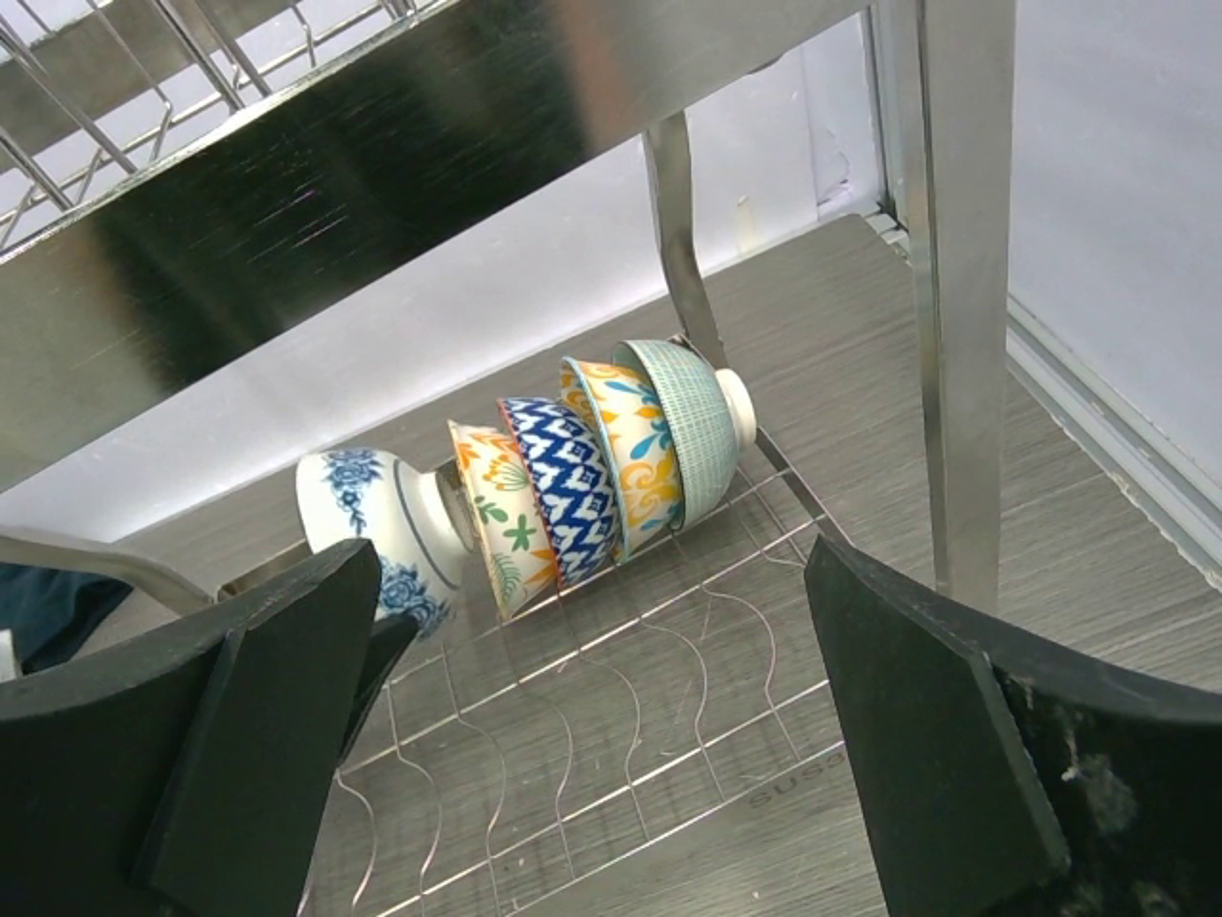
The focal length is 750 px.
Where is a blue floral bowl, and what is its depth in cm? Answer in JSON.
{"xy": [354, 491], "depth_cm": 36.7}
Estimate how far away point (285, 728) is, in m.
0.11
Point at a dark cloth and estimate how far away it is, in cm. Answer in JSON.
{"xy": [52, 610], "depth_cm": 63.6}
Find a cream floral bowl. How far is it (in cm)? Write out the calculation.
Location: (613, 400)
Edges: (599, 364), (656, 534)
Size in pixels = sqrt((656 - 599)^2 + (534 - 364)^2) = 179 px
Physical size ≈ 9.5 cm
Distance = focal length * physical size / size in pixels = 750 * 9.5 / 179 = 39.8 cm
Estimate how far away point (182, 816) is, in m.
0.08
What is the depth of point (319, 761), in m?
0.12
